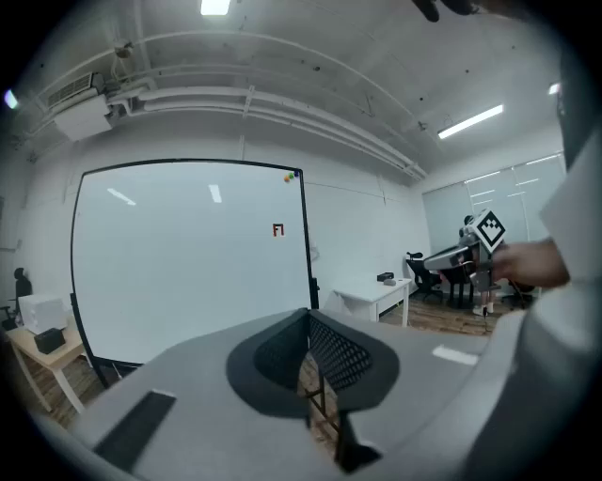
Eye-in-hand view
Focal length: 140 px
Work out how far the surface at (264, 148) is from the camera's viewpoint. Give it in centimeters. Looks like 157.5 cm.
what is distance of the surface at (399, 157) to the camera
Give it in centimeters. Roughly 206.2 cm.
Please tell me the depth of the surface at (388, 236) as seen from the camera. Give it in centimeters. Approximately 241.5 cm.
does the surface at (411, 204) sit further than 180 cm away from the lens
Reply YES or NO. YES.
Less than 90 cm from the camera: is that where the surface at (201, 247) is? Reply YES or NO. YES.
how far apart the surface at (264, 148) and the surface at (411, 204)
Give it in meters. I'd say 3.533 m.
